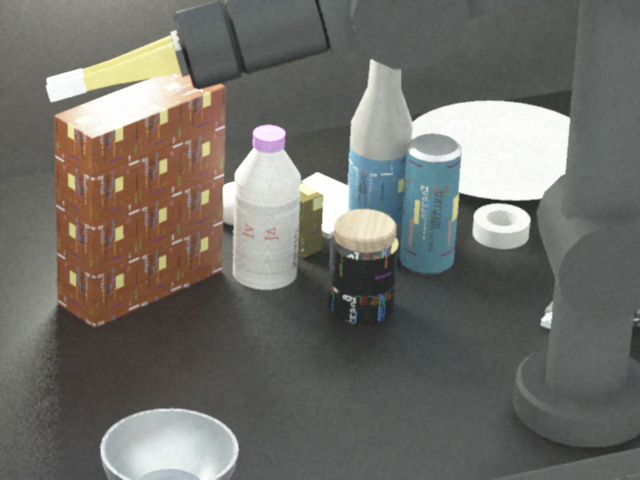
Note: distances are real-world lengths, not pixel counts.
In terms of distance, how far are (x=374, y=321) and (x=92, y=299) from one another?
26.7cm

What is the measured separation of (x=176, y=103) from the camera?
233.9cm

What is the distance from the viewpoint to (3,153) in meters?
2.63

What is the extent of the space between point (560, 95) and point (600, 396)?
648 mm

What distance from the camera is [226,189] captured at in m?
2.54

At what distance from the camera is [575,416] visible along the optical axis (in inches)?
87.84

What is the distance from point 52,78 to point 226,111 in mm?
635

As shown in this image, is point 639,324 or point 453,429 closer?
point 453,429

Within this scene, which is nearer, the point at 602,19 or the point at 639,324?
the point at 602,19

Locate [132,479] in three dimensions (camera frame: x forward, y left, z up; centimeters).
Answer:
(217.1, 16.0, -20.5)

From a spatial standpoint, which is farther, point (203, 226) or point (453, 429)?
point (203, 226)

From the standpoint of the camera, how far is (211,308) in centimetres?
242.0

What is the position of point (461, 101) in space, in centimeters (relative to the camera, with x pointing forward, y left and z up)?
(281.8, -15.7, 15.4)

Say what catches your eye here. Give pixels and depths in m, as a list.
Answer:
- jar [362,267]: 2.366 m
- bottle [380,147]: 2.438 m

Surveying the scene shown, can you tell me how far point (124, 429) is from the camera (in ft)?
7.13

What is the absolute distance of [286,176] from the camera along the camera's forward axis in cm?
240.4

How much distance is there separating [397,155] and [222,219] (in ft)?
0.59

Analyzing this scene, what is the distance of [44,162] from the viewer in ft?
8.71
